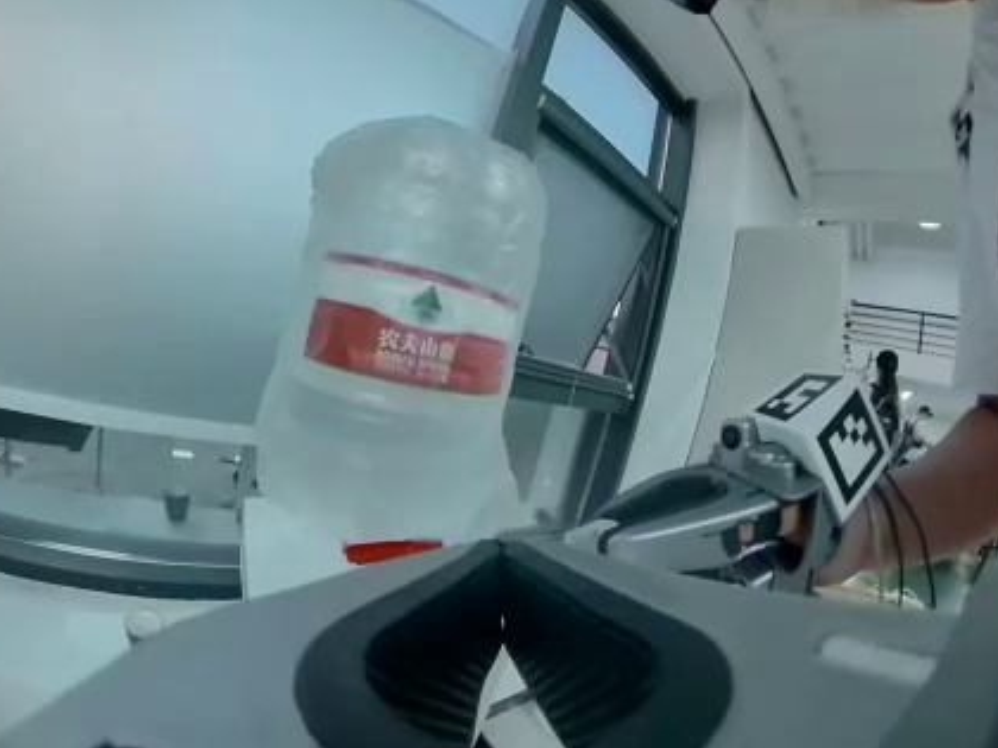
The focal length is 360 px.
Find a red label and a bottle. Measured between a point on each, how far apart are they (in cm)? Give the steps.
Red label: pixel (352, 338), depth: about 28.9 cm
Bottle: pixel (381, 419), depth: about 29.7 cm
Gap across the image: about 7.2 cm
Depth gap = 29.7 - 28.9 = 0.8 cm
Distance = sqrt(gap across the image^2 + depth gap^2) = sqrt(7.2^2 + 0.8^2) = 7.2 cm
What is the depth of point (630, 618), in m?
0.058
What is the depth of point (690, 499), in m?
0.226
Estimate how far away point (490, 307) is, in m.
0.326
